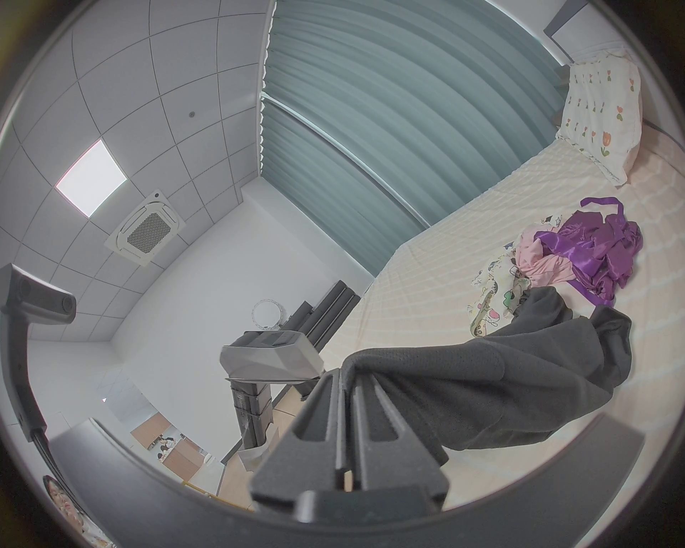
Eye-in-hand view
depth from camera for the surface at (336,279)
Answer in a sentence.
The camera is separated from the surface at (336,279) by 315 cm.
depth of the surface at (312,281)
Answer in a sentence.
Looking through the camera, the surface at (312,281) is about 321 cm away.
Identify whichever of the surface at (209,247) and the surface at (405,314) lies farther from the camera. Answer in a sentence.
Of the surface at (209,247) and the surface at (405,314), the one sitting further away is the surface at (209,247).
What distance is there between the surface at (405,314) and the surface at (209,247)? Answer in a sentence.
The segment joining the surface at (405,314) and the surface at (209,247) has a length of 336 cm.
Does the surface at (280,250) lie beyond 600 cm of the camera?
nope
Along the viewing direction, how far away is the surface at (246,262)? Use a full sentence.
The distance from the camera to the surface at (246,262) comes out to 296 cm.
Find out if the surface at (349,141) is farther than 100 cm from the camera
yep
